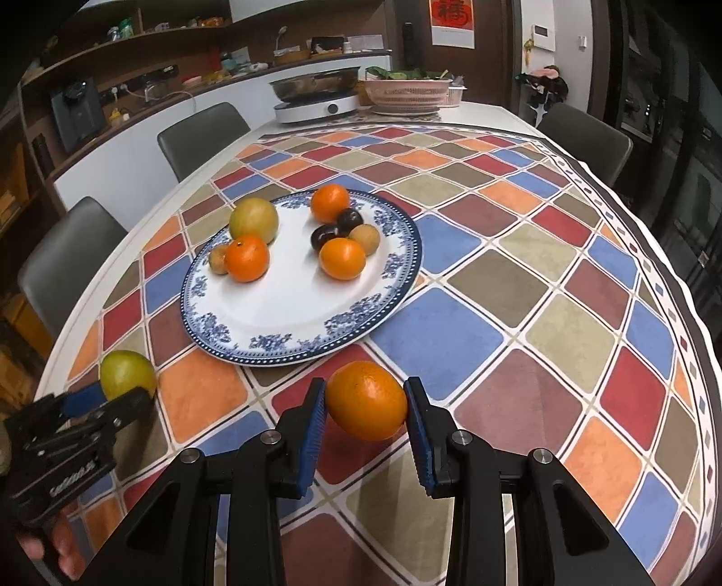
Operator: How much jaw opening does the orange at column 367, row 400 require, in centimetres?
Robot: 3.4
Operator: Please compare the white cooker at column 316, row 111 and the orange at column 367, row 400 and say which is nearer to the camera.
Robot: orange
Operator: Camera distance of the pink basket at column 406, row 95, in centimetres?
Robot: 50.4
